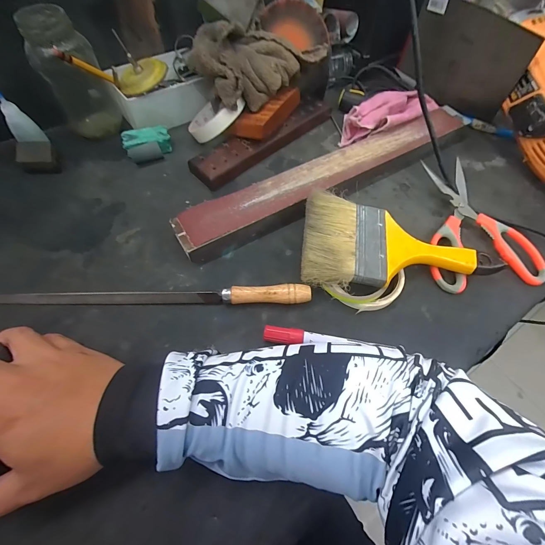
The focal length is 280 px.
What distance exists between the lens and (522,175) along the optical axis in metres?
0.425

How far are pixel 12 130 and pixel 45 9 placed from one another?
0.509ft

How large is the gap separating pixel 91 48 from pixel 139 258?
28.8 centimetres

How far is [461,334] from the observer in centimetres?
29.9

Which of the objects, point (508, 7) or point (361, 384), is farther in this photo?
point (508, 7)

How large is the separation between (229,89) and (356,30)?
0.289 metres

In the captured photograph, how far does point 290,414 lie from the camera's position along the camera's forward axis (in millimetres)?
185

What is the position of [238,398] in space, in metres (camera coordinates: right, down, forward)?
(-0.024, 0.087, 0.194)

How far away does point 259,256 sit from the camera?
33.2 cm

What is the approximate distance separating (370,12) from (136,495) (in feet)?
2.270

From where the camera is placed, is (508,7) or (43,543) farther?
(508,7)

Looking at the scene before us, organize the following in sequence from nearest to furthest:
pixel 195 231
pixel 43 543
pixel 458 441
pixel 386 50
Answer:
pixel 458 441
pixel 43 543
pixel 195 231
pixel 386 50

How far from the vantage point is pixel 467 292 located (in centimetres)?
32.0

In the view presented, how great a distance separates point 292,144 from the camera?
0.439m

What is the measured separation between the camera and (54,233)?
1.091ft

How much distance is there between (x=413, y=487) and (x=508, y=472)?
46 mm

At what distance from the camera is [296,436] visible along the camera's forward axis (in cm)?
18.1

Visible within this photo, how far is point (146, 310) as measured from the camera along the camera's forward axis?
28.7 cm

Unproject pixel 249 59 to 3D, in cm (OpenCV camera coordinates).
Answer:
(-3.0, -27.9, 36.8)

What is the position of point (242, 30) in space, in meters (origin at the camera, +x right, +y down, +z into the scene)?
(-0.041, -0.332, 0.386)

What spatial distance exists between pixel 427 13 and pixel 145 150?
47.3 centimetres

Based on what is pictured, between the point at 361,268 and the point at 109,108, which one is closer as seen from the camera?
the point at 361,268

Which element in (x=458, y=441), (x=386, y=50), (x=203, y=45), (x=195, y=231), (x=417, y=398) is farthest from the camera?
(x=386, y=50)
